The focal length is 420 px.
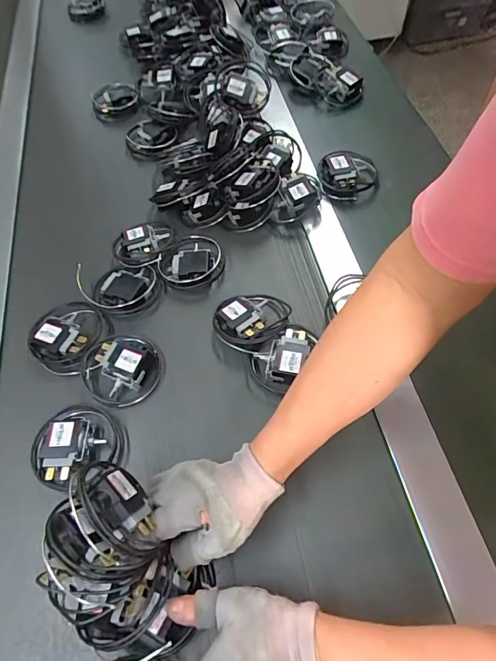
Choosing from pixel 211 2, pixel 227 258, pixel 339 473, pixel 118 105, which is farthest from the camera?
pixel 211 2

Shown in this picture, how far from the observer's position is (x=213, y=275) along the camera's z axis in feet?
1.700

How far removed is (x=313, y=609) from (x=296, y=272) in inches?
14.39

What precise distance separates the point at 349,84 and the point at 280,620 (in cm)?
73.9

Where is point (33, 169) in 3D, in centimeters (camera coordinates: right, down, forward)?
(-44.0, -33.0, 86.8)

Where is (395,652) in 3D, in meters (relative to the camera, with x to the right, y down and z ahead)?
(0.093, 0.203, 0.266)

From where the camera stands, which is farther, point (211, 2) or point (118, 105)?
point (211, 2)

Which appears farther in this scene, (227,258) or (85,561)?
(227,258)

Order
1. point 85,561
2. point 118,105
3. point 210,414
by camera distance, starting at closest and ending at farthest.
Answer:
point 85,561
point 210,414
point 118,105

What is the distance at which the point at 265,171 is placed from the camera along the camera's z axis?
0.538 meters

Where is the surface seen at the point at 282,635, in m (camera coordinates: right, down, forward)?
(0.024, 0.216, 0.298)

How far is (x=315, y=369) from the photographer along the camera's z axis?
348mm

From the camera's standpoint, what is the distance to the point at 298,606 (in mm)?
315

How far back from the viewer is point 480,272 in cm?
27.7

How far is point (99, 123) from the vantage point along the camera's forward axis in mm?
764

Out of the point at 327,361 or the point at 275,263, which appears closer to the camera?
the point at 327,361

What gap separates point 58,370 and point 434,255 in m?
0.394

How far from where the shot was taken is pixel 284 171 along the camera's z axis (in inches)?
23.68

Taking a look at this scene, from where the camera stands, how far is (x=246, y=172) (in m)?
0.542

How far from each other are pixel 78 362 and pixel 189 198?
0.260 meters

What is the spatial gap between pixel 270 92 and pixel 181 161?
20.0cm

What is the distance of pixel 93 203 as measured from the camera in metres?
1.008

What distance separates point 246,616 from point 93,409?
0.804ft
